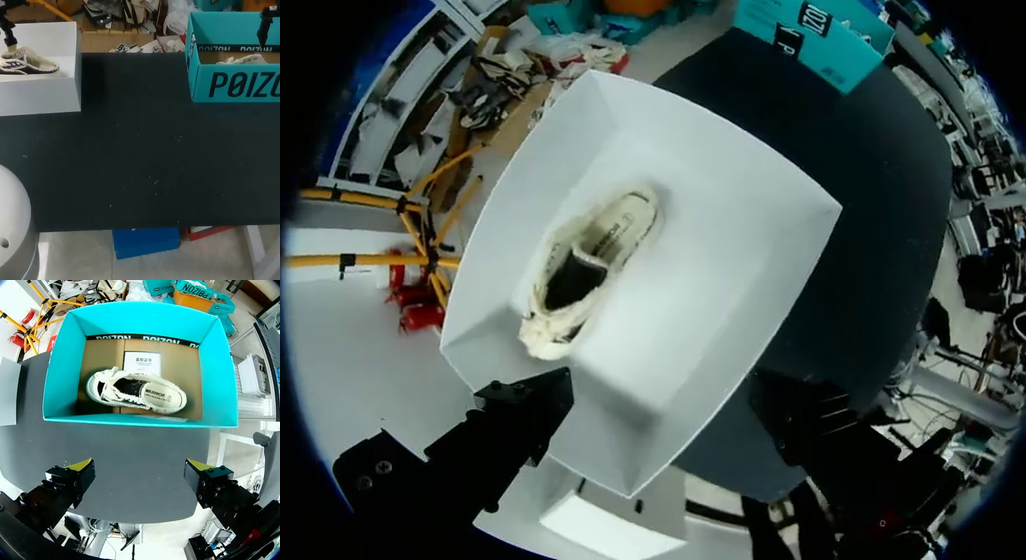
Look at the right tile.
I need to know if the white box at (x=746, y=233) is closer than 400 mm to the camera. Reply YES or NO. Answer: YES.
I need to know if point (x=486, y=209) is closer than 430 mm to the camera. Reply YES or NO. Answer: YES.
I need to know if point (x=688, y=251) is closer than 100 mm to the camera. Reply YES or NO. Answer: NO.
